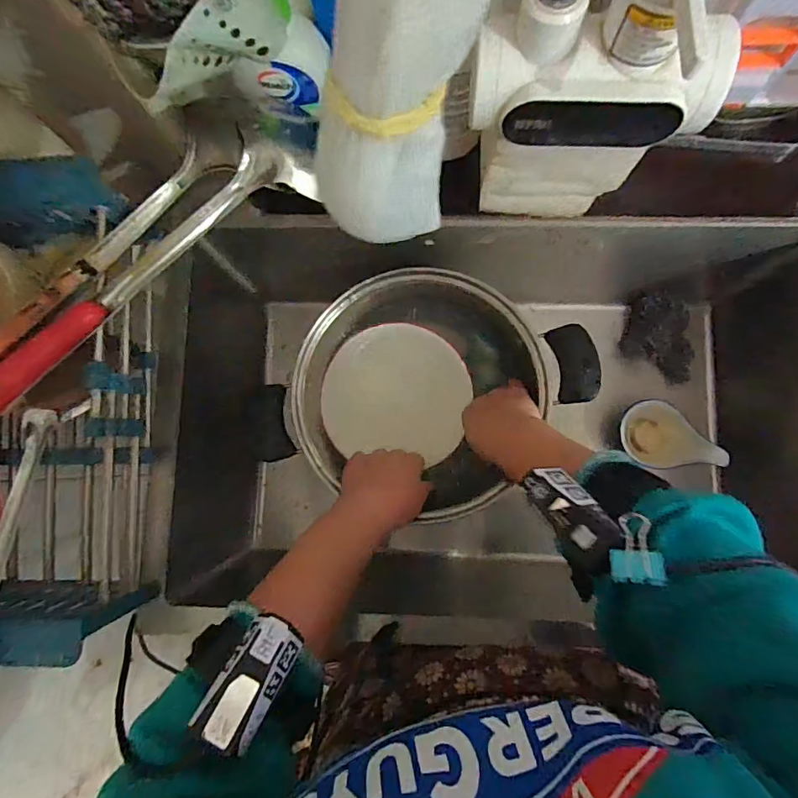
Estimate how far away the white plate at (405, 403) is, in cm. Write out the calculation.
Opposite edges: (320, 394), (473, 394)
Physical size ≈ 17.1 cm
Apparent size = 473 - 320 = 153 px
Focal length ≈ 480 px
Depth = focal length × physical size / apparent size = 480 × 17.1 / 153 = 53.6 cm
